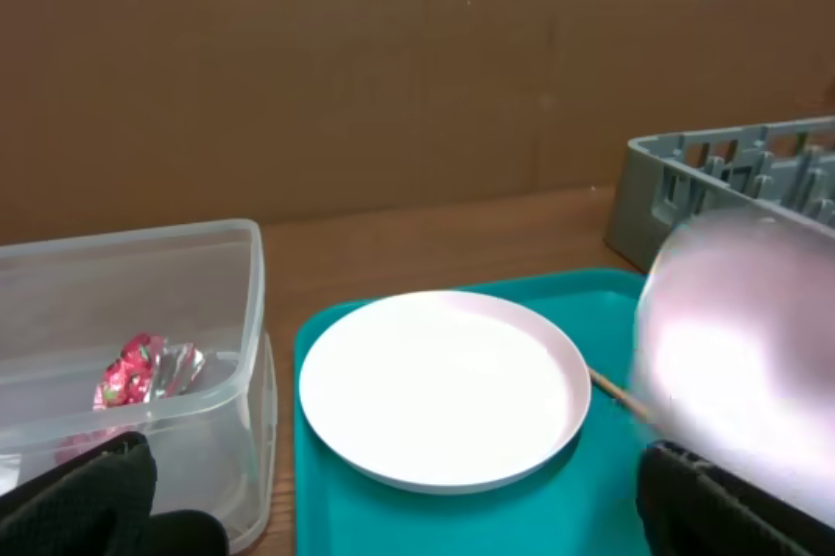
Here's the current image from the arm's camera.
Which side of the red wrapper do I nudge, right or left, so it ends up farther from the middle of the image? right
Bucketing x into two bins where bin 0 is the left half, which does the red wrapper fall in, column 1 or column 0? column 0
